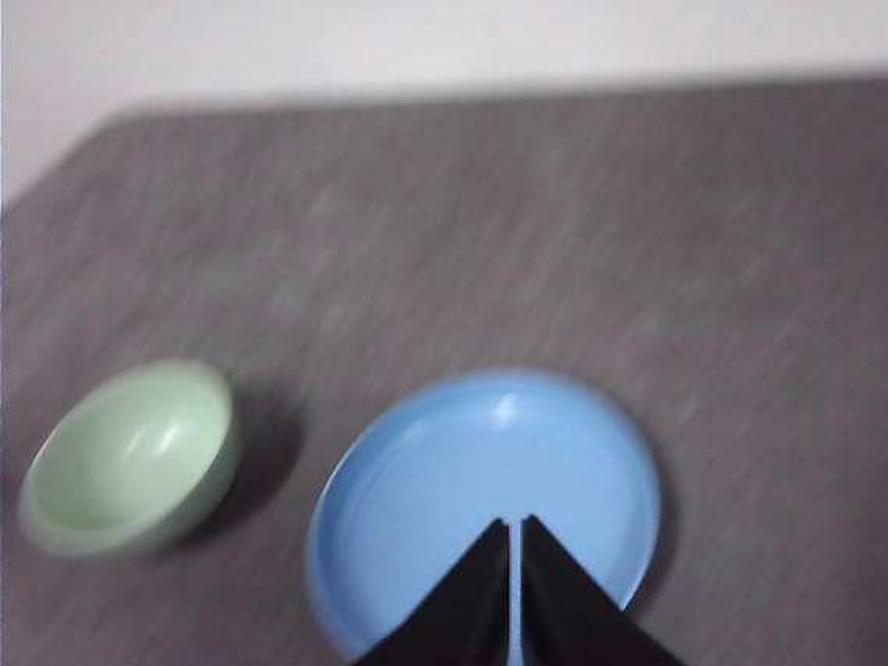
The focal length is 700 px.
Operator: How far is the blue plate at x=486, y=503 from the end effector fingertips? Answer in a sentence.
Robot: The gap from the gripper tips to the blue plate at x=486, y=503 is around 12.0 inches.
